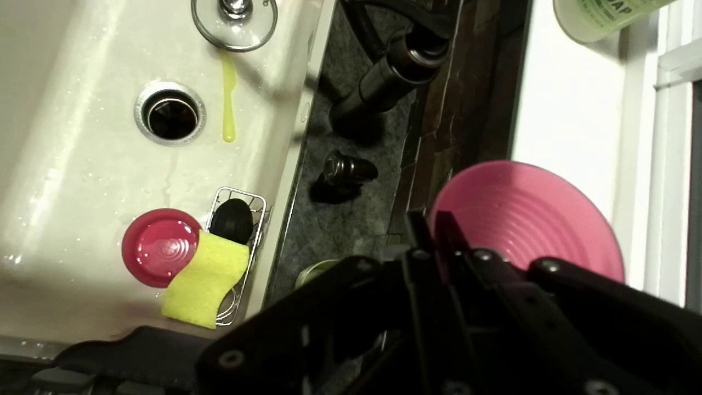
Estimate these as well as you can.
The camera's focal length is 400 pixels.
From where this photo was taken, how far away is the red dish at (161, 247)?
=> 0.646 meters
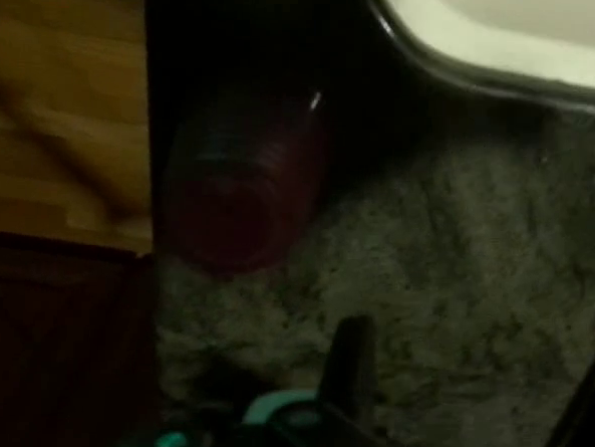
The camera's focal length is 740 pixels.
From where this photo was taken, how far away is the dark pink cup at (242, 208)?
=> 0.301 meters
